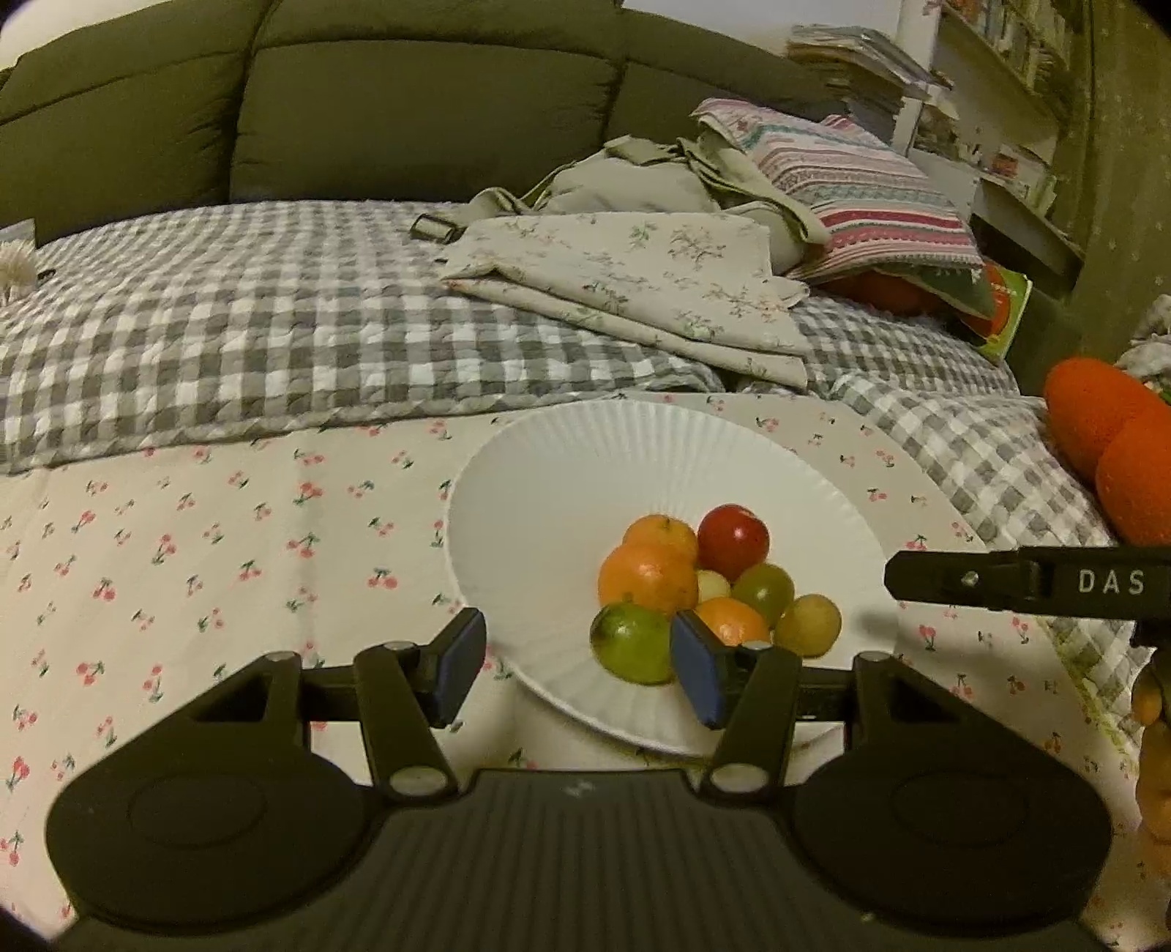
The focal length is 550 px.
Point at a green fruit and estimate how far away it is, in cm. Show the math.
Position in the image: (628, 636)
Edges: (631, 603), (631, 682)
Size in the image = 682 − 603 = 79 px
Physical size ≈ 2.9 cm
Distance = focal length × physical size / size in the image = 550 × 2.9 / 79 = 20.2 cm
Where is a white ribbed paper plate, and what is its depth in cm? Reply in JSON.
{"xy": [550, 493], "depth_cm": 27.0}
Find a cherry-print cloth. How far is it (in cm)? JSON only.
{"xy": [148, 573], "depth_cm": 20.6}
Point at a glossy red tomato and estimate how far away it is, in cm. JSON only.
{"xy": [733, 540], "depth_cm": 24.9}
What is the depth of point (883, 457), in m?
0.352
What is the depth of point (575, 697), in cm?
17.1
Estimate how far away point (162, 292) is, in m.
0.297
